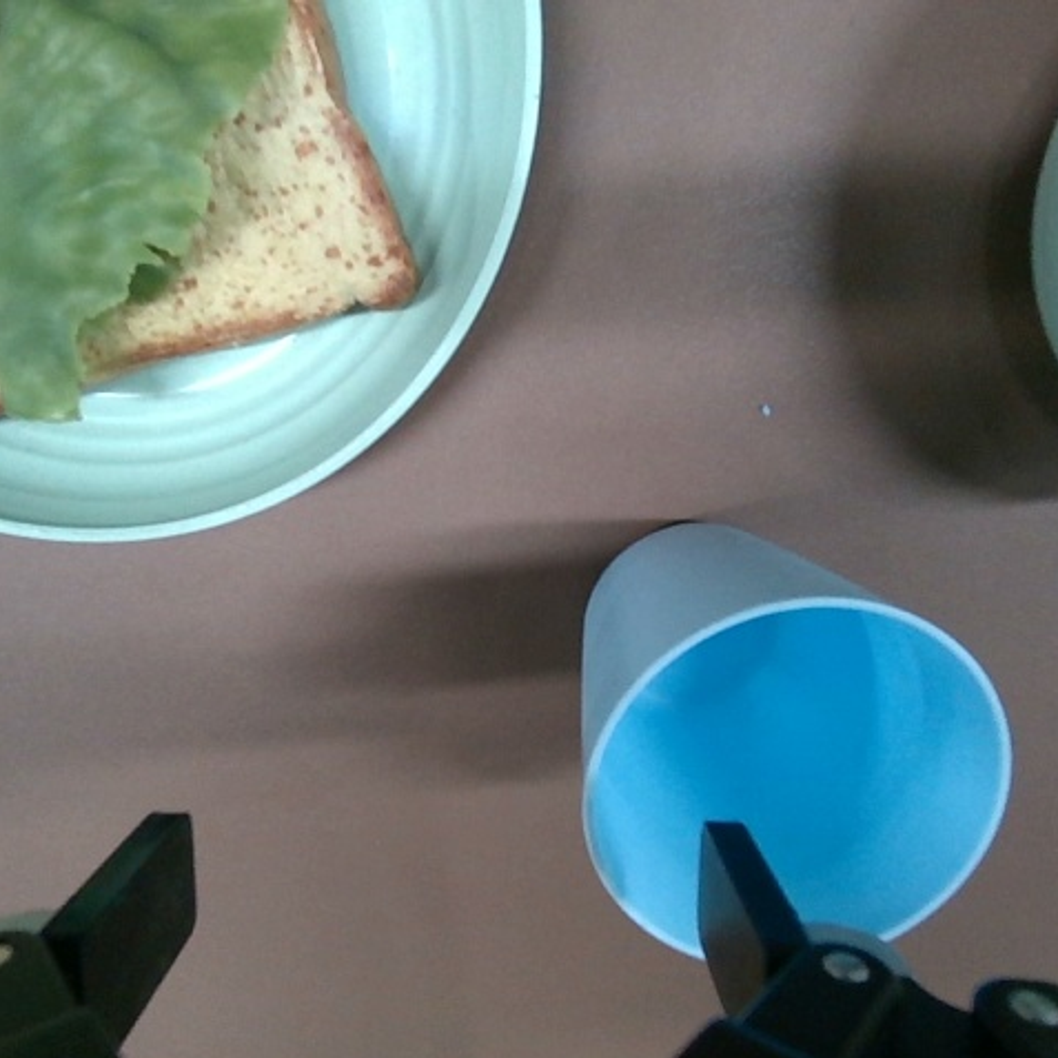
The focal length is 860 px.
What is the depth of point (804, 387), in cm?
21.5
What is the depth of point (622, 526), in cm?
22.5
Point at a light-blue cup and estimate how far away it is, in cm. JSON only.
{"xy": [764, 697], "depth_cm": 22.9}
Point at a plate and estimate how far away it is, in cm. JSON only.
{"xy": [200, 442], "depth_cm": 20.7}
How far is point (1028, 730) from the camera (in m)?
0.247
